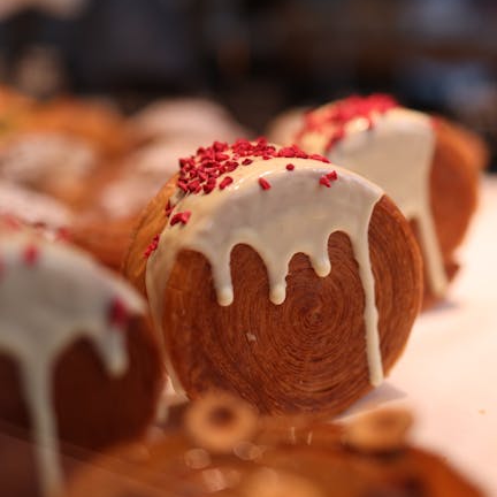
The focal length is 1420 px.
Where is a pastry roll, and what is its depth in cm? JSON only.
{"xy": [277, 276], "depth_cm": 45.7}
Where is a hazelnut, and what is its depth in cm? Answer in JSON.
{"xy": [220, 422], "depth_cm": 37.7}
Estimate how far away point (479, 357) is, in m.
0.502
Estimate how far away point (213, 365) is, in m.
0.452
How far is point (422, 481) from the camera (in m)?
0.362
